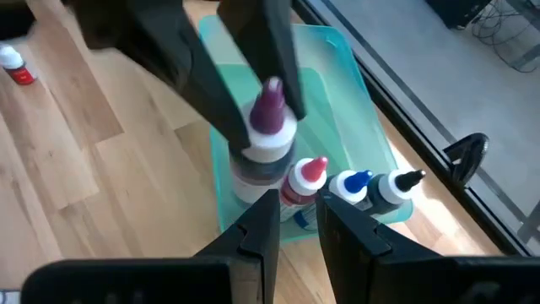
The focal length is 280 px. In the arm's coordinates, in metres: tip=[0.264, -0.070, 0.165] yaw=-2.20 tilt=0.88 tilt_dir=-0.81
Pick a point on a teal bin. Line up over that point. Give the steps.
Teal bin: pixel (354, 100)
Where the gripper would land: (245, 260)
Error right in the image ≈ 0.148 m
Error up in the image ≈ 0.220 m
Image right, in the arm's axes = (cos(yaw), sin(yaw)) = (cos(-2.20), sin(-2.20)) = (-0.589, -0.808)
Image up, in the arm's axes = (-sin(yaw), cos(yaw)) = (0.808, -0.589)
Move = error right · image right + error up · image up = 0.148 · (-0.589, -0.808) + 0.220 · (0.808, -0.589) = (0.091, -0.249) m
New position = tip + move = (0.264, -0.070) + (0.091, -0.249) = (0.355, -0.319) m
Distance to move = √(0.091² + (-0.249)²) = 0.265 m
Lined up already (within 0.02 m)? 0.265 ≥ 0.02, so no
